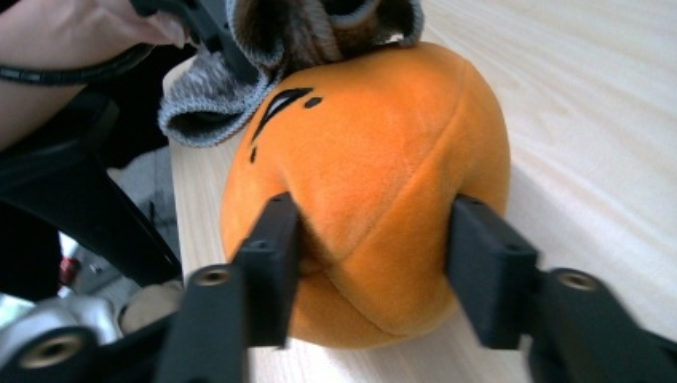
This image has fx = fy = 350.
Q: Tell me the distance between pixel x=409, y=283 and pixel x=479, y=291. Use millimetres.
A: 18 mm
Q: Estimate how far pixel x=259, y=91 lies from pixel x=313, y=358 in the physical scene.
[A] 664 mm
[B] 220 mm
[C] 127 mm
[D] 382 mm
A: C
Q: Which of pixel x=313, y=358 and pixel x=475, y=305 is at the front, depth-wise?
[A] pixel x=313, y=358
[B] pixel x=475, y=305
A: B
